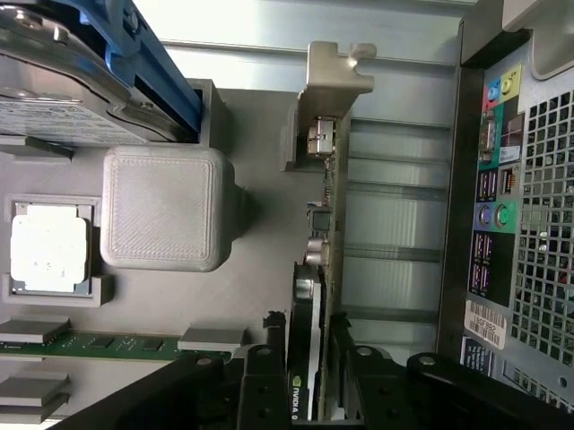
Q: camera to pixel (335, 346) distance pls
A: around 0.123 metres
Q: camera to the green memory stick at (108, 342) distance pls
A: around 0.207 metres
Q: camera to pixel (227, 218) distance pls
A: around 0.084 metres
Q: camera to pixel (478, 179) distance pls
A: around 0.207 metres
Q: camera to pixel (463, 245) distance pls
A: around 0.210 metres
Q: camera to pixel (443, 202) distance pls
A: around 0.223 metres
